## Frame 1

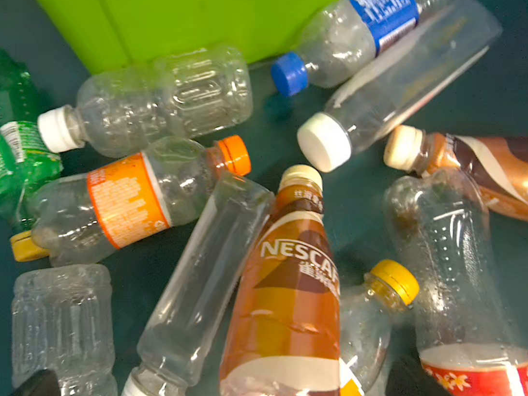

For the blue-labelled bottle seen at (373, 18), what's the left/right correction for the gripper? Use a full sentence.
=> The left/right gap between the gripper fingers and the blue-labelled bottle seen at (373, 18) measures 125mm right.
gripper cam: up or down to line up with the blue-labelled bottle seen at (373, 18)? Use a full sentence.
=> Per the wrist feed, pointing the jaws at the blue-labelled bottle seen at (373, 18) needs a move up.
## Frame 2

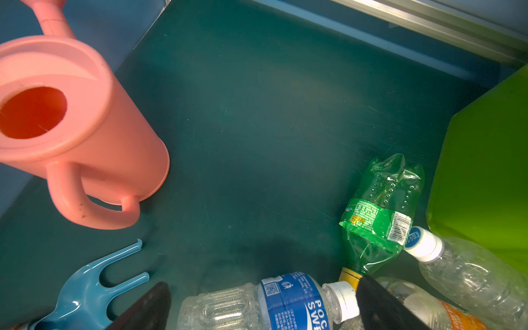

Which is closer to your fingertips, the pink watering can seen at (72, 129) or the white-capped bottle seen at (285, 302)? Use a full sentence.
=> Given the pink watering can seen at (72, 129) and the white-capped bottle seen at (285, 302), the closer one to the gripper is the white-capped bottle.
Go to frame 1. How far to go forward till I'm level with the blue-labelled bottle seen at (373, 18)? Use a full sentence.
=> The remaining forward travel before the fingers are even with the blue-labelled bottle seen at (373, 18) is 218mm.
